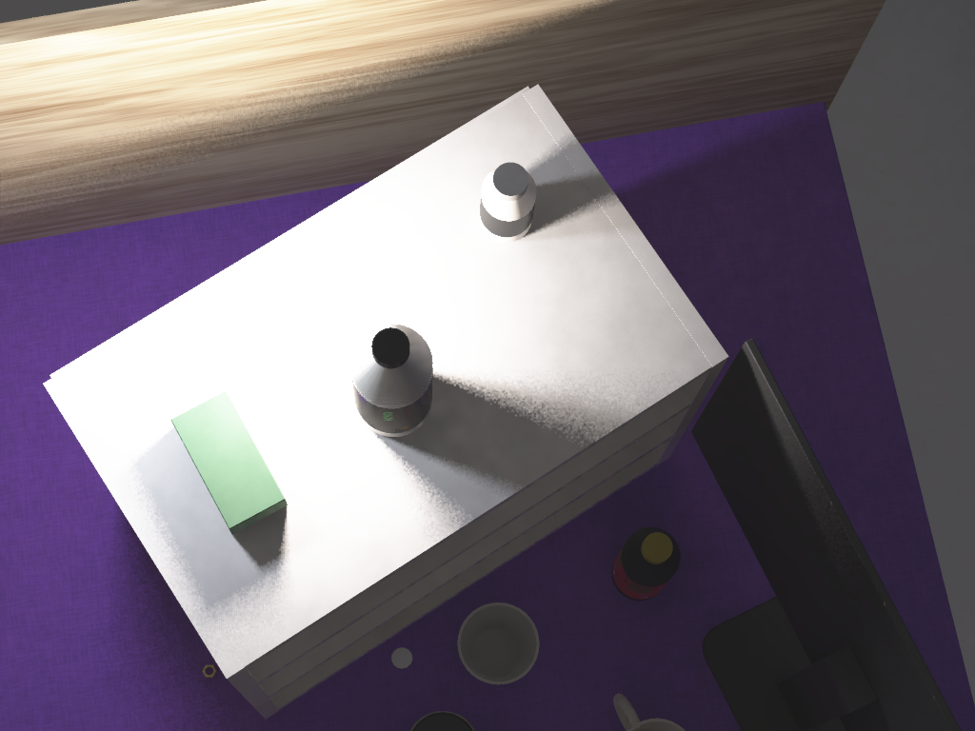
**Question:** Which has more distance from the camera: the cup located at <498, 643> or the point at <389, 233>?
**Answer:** the cup located at <498, 643>

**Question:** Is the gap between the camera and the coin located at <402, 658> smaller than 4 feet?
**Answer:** No

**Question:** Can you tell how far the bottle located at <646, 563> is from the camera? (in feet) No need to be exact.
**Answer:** I'd estimate 7 feet.

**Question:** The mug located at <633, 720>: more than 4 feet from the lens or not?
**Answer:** Yes

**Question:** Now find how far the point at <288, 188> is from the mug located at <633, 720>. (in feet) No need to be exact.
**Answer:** They're about 2 feet apart.

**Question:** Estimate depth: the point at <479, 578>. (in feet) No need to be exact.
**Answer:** About 7 feet.

